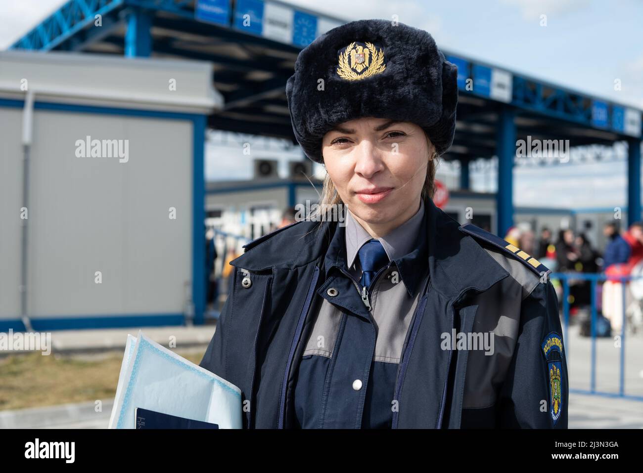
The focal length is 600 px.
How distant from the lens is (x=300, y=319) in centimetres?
160

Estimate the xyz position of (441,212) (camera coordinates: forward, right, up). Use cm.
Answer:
(175, 35, 7)

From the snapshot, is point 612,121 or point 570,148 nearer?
point 612,121

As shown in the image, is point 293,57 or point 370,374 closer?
point 370,374

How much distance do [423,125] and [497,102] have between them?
1962 cm

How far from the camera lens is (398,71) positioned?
4.97ft

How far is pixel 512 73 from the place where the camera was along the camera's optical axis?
18906 millimetres

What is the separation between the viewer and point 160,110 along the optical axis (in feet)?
28.8

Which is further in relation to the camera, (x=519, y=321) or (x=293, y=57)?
(x=293, y=57)

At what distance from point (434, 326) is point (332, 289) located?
293 mm

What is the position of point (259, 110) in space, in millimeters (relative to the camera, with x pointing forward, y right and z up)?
(22391, -2322, 4717)

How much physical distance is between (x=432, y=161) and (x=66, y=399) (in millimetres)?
5048

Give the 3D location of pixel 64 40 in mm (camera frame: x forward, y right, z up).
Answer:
(14594, -6276, 4775)

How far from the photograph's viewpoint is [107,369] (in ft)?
22.4

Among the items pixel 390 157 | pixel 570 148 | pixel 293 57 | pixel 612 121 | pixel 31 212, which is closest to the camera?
pixel 390 157

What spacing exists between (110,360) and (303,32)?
863 cm

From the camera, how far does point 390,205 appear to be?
61.1 inches

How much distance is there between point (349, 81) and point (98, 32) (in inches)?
541

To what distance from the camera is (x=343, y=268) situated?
1.63 metres

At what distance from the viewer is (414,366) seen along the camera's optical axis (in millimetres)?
1452

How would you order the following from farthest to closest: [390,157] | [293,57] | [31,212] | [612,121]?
[612,121] > [293,57] > [31,212] > [390,157]

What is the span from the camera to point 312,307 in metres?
1.62

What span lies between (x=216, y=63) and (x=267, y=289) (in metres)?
15.9
